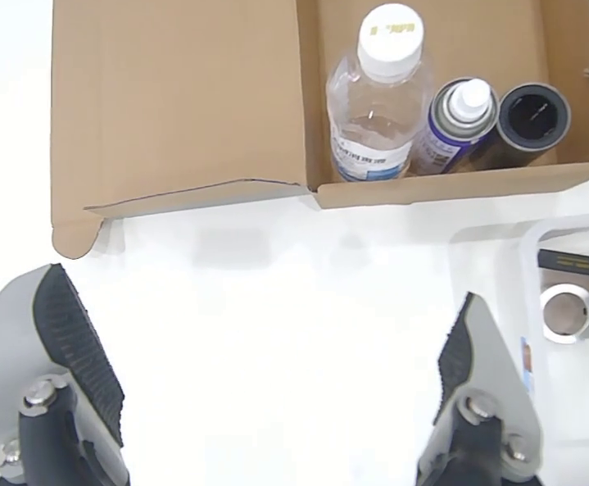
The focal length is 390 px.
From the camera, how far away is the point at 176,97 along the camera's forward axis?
362 millimetres

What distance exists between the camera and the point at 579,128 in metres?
0.32

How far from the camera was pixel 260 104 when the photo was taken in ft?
1.09

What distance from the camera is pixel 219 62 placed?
35.0 centimetres

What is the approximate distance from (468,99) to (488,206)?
5.20 inches

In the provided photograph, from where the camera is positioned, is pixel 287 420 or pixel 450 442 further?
pixel 287 420

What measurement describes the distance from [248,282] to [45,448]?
30.9 centimetres

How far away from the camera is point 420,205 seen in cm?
36.2

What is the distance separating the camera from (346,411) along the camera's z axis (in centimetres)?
35.1

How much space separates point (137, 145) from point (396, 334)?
298 millimetres

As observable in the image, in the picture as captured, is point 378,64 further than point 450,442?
Yes

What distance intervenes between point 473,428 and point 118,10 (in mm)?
469

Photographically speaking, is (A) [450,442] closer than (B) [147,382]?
Yes

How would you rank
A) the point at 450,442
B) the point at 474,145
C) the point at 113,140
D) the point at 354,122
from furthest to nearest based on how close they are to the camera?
the point at 113,140, the point at 474,145, the point at 354,122, the point at 450,442

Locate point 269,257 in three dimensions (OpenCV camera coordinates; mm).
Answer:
(-25, 14, 378)

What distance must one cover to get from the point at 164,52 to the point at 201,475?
1.337ft

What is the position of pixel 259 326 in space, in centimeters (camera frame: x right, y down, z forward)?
(-3.4, 8.0, 37.2)

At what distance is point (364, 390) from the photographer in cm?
35.1

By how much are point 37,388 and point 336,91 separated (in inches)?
8.70

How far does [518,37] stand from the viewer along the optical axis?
362 millimetres

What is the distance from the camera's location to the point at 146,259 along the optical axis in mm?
397

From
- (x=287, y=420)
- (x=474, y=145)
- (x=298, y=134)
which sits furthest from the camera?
(x=287, y=420)

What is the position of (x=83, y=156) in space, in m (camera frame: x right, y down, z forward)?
(-0.211, -0.087, 0.390)
